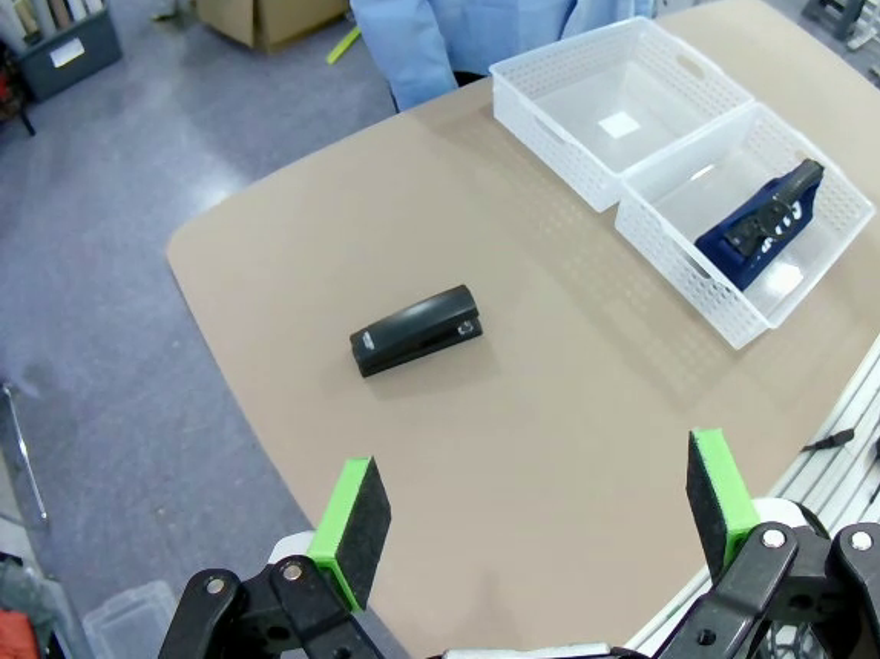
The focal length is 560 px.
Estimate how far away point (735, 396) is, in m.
0.519
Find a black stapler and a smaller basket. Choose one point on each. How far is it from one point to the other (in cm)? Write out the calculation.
Black stapler: pixel (437, 322), depth ≈ 47.8 cm
Smaller basket: pixel (699, 180), depth ≈ 66.2 cm
Difference across the image ≈ 35.4 cm
Depth difference = 66.2 - 47.8 = 18.4 cm
Straight-line distance = √(difference across the image² + depth difference²) = √(35.4² + 18.4²) = 39.9 cm
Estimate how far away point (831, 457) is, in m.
0.631
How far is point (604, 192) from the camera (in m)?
0.583
